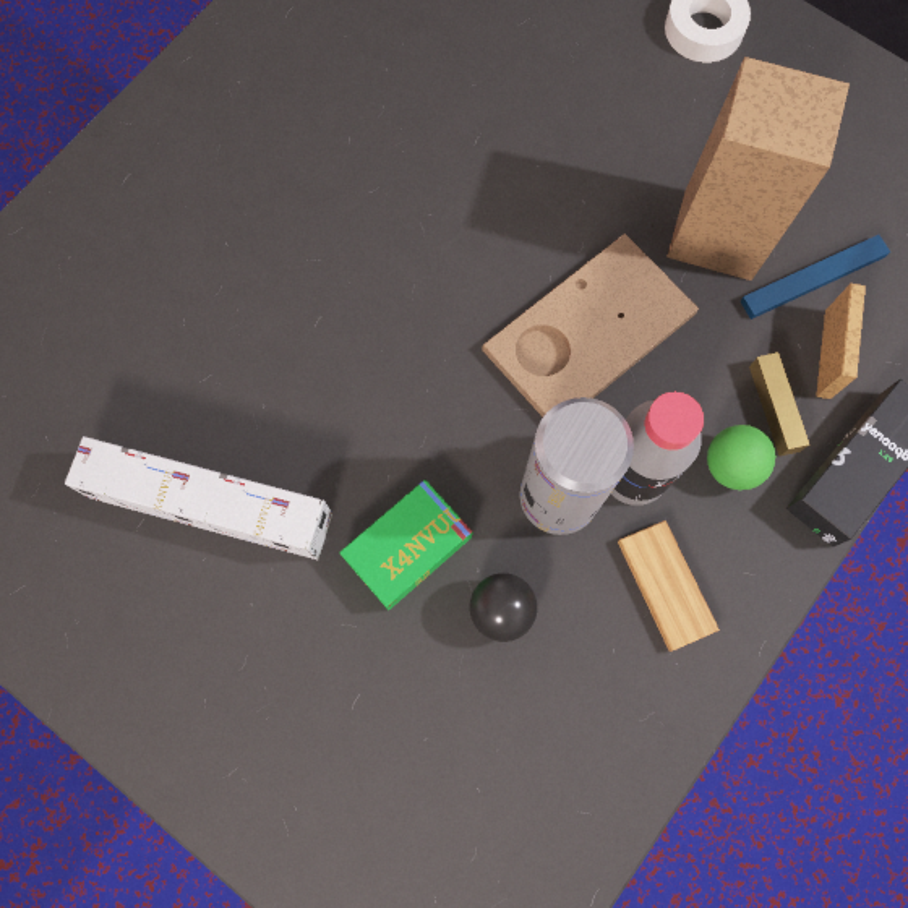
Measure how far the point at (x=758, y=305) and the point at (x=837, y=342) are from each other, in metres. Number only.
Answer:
0.06
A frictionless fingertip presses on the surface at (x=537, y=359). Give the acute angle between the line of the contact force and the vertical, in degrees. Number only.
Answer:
0
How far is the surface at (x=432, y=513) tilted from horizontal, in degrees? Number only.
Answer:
0
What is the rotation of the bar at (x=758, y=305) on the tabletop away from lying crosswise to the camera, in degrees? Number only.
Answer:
26
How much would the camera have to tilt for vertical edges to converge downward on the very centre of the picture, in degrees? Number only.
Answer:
15
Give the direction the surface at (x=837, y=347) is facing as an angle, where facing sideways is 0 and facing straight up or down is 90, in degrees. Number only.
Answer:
1
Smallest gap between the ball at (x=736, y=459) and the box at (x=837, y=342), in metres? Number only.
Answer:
0.06
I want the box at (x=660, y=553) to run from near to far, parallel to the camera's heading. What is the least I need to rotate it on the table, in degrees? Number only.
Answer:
22
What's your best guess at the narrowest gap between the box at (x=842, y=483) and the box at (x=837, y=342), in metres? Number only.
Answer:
0.02
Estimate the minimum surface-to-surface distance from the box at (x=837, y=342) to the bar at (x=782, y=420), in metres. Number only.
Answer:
0.02
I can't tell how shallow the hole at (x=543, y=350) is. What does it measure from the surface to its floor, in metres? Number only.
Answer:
0.01
